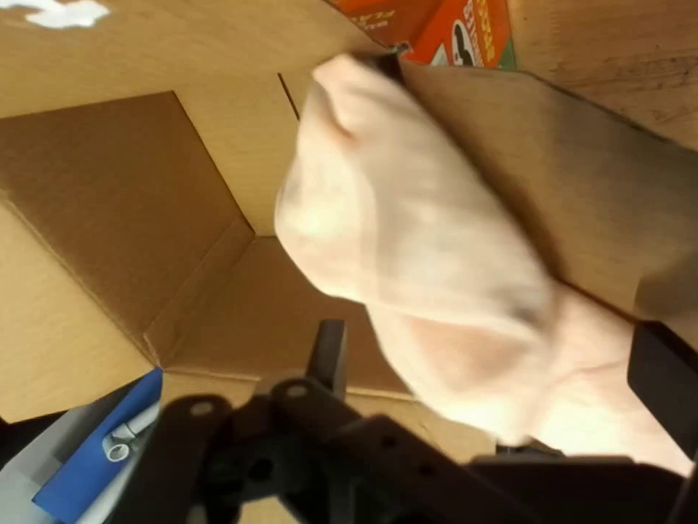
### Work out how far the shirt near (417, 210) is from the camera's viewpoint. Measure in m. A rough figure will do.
0.16

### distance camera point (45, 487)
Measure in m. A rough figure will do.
1.14

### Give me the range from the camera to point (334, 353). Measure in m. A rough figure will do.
0.13

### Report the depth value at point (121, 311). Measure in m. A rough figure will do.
0.42

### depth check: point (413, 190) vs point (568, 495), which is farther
point (413, 190)

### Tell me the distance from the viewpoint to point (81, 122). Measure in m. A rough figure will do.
0.39

